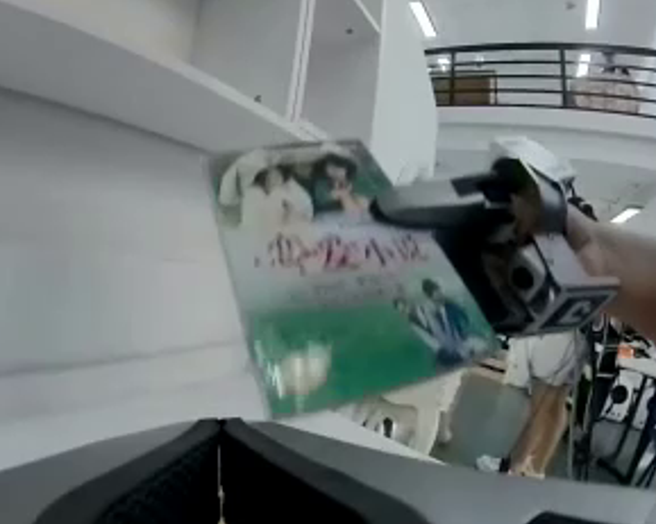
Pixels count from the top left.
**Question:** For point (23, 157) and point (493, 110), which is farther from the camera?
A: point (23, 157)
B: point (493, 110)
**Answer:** B

